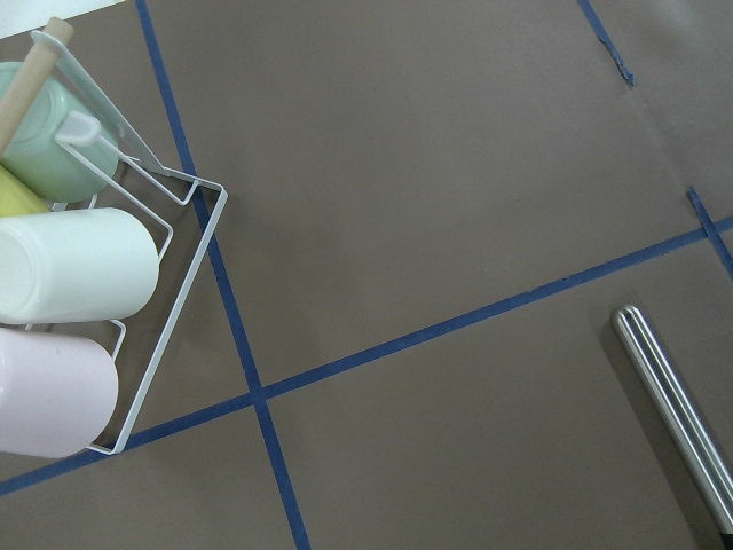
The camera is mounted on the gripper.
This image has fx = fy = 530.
The spot at [702, 494] and the spot at [517, 453]: distance? In m, please. A rough figure will do. Digits only.
Answer:
0.14
The spot at [220, 518] — depth? In m, please. A rough figure will do. Digits only.
Answer:
0.39
Distance of the spot at [684, 47] from the lens? In m, please. A rough figure will do. Digits only.
Answer:
0.50
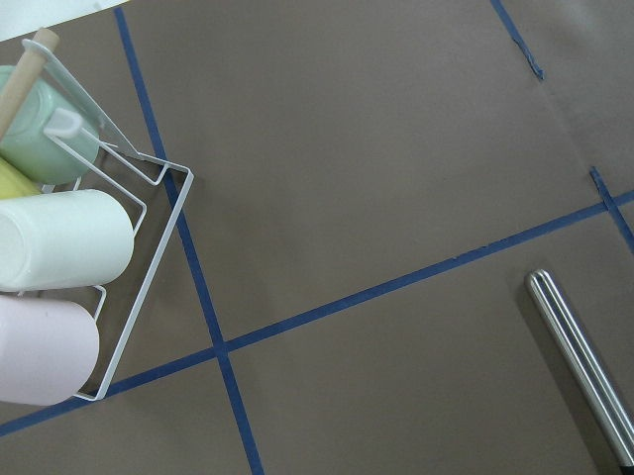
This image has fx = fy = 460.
The spot at [575, 278] and the spot at [114, 128]: distance? In m, please. A rough figure will do. Digits only.
Answer:
0.44
The spot at [114, 128] — depth? In m, please. A rough figure will do. Digits only.
Answer:
0.41
Distance of the spot at [573, 257] from the lens? In m, please. A rough figure will do. Digits only.
Answer:
0.44
